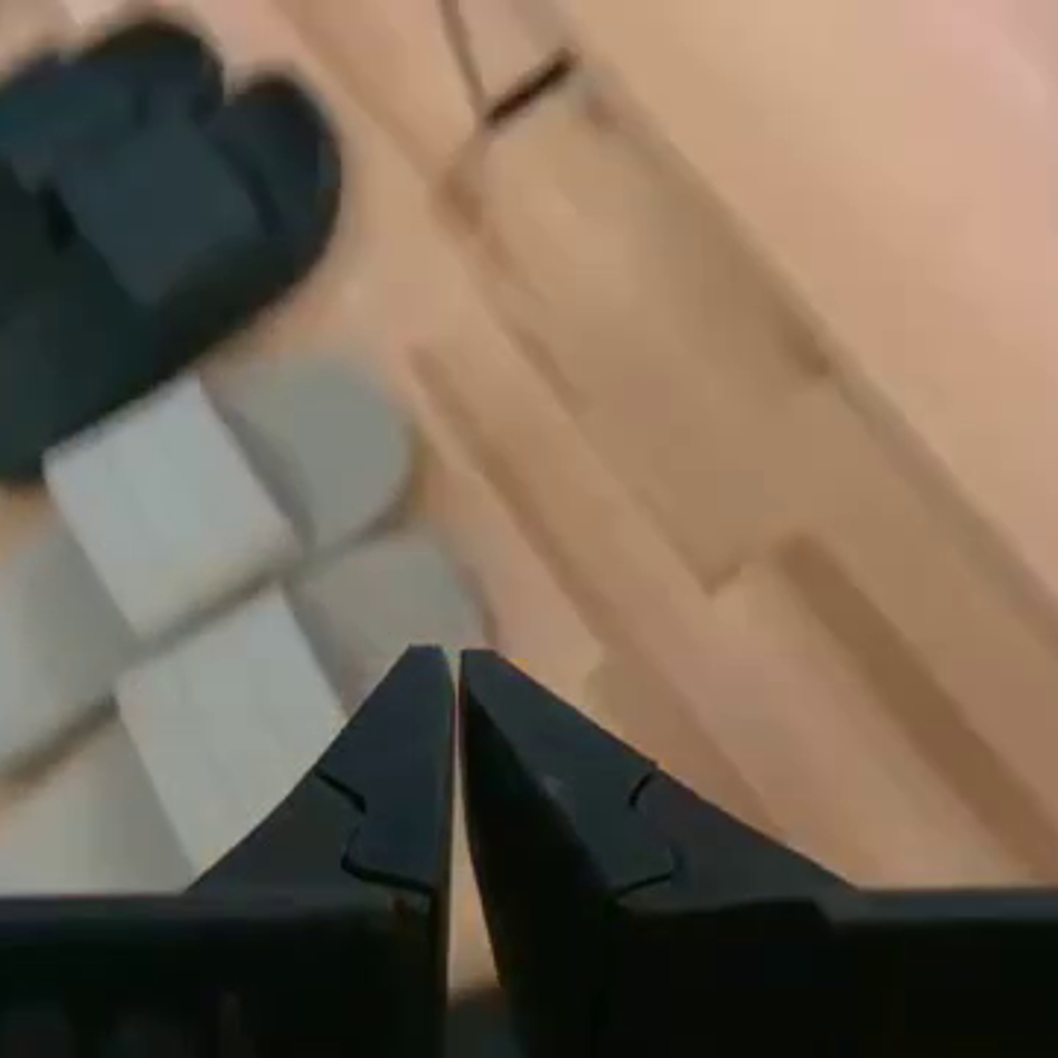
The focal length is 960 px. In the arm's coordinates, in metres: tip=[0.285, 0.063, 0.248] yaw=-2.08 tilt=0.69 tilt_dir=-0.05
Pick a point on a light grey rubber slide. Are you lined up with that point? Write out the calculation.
Light grey rubber slide: pixel (248, 468)
Going straight down, the gripper lands at: (670, 746)
Offset right in the image: about -0.142 m
Offset up in the image: about 0.102 m
Image right, in the arm's axes = (cos(yaw), sin(yaw)) = (cos(-2.08), sin(-2.08)) = (-0.487, -0.873)
Image up, in the arm's axes = (-sin(yaw), cos(yaw)) = (0.873, -0.487)
Move = offset right * image right + offset up * image up = -0.142 * (-0.487, -0.873) + 0.102 * (0.873, -0.487) = (0.158, 0.074) m
Goal = tip + move = (0.285, 0.063) + (0.158, 0.074) = (0.443, 0.137) m
Length of the move = sqrt(0.158^2 + 0.074^2) = 0.174 m
Lined up (within 0.02 m)? 0.174 >= 0.02, so no
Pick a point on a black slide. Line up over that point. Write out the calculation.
Black slide: pixel (201, 201)
Going straight down, the gripper lands at: (670, 746)
Offset right in the image: about -0.171 m
Offset up in the image: about 0.224 m
Image right, in the arm's axes = (cos(yaw), sin(yaw)) = (cos(-2.08), sin(-2.08)) = (-0.487, -0.873)
Image up, in the arm's axes = (-sin(yaw), cos(yaw)) = (0.873, -0.487)
Move = offset right * image right + offset up * image up = -0.171 * (-0.487, -0.873) + 0.224 * (0.873, -0.487) = (0.279, 0.040) m
Goal = tip + move = (0.285, 0.063) + (0.279, 0.040) = (0.564, 0.103) m
Length of the move = sqrt(0.279^2 + 0.040^2) = 0.282 m
Lined up to begin with (within 0.02 m)? 0.282 >= 0.02, so no
